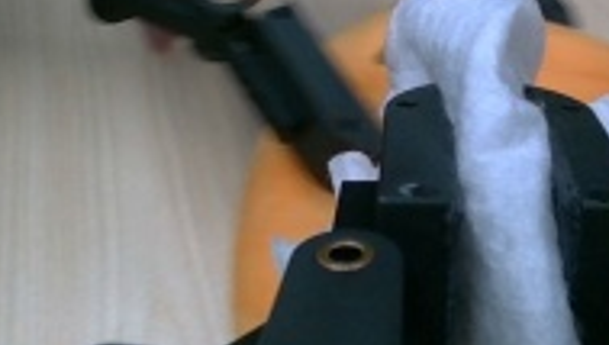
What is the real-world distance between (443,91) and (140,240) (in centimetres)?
16.3

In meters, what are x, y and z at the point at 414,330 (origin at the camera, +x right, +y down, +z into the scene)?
(0.012, 0.017, 0.077)

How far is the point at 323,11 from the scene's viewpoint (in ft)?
1.01

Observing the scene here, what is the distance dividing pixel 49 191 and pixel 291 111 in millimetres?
147

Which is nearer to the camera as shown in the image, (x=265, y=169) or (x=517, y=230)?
(x=517, y=230)

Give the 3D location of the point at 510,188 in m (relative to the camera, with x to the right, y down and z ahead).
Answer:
(0.025, 0.002, 0.083)

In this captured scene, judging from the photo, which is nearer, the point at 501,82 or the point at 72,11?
the point at 501,82

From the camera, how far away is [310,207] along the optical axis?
128mm

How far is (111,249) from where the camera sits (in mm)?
241

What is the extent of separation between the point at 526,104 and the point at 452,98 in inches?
0.40

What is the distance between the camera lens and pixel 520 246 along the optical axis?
0.260ft

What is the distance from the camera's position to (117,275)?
0.23 m

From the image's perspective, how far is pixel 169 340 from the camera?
0.713 ft

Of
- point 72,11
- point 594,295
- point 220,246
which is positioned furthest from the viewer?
point 72,11

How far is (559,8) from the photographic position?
6.48 inches

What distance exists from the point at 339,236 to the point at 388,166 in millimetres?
12

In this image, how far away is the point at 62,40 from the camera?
31.4 centimetres

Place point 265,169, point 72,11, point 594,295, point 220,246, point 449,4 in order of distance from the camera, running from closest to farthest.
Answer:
point 594,295 → point 449,4 → point 265,169 → point 220,246 → point 72,11

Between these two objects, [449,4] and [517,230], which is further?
[449,4]

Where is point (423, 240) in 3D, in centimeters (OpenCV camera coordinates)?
(1.3, 0.7, 7.4)

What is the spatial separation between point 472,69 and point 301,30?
5.7 cm

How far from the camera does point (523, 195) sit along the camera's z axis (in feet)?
0.27

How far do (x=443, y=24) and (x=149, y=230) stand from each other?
0.16m
